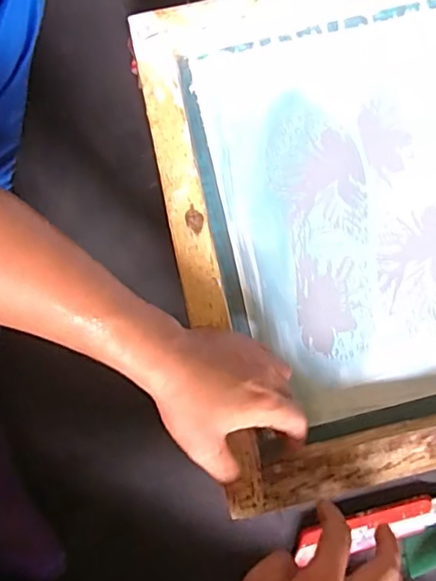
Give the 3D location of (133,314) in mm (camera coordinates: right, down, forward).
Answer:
(-61, 14, 431)

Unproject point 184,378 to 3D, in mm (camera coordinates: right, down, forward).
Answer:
(-23, 62, 442)

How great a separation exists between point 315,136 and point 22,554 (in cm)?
45.2

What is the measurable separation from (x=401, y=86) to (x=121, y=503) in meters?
0.479

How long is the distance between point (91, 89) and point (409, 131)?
33.9 centimetres

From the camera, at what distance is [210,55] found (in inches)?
21.57

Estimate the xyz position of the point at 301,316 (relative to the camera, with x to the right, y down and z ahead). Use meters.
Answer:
(0.084, 0.021, 0.548)

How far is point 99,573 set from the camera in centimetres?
53.3

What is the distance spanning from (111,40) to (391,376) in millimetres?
452

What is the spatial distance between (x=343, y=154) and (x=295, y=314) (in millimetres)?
167

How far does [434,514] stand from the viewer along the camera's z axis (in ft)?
1.738

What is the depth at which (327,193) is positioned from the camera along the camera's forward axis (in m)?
0.542

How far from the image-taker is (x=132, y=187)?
0.553m

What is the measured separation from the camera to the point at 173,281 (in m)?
0.547

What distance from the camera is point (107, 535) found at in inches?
21.03

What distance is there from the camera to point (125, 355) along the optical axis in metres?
0.422

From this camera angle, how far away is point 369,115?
0.536 meters

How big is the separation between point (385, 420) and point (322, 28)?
39.9cm
